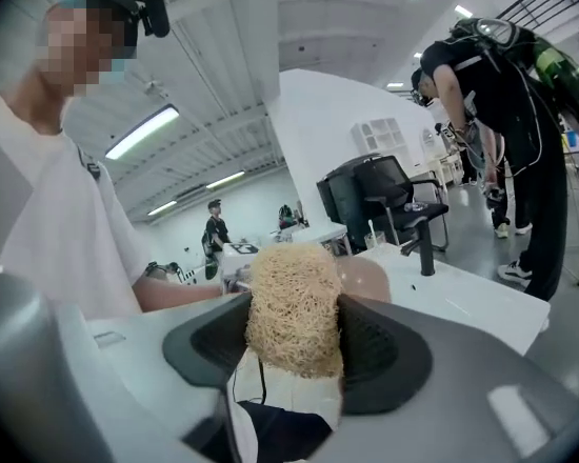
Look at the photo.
Report the depth value at point (x=173, y=248). In m, please. Answer in JSON.
=> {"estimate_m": 4.75}
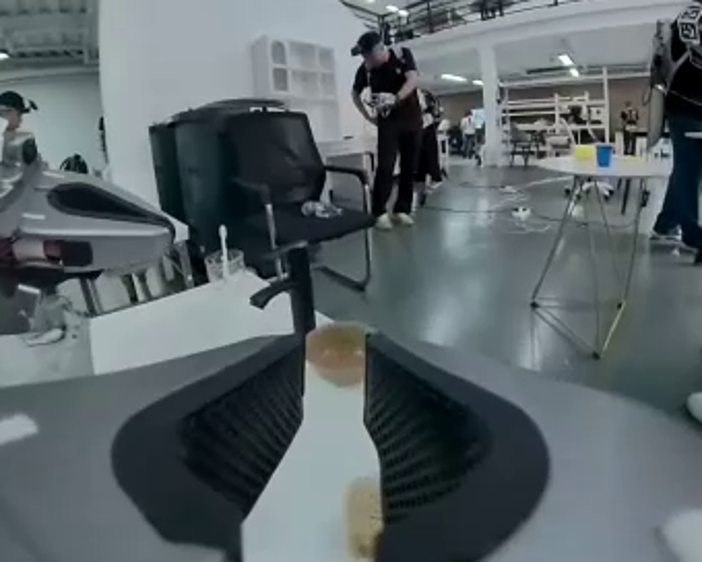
Report the depth value at point (x=405, y=275). In m, please. Answer in JSON.
=> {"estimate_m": 1.84}
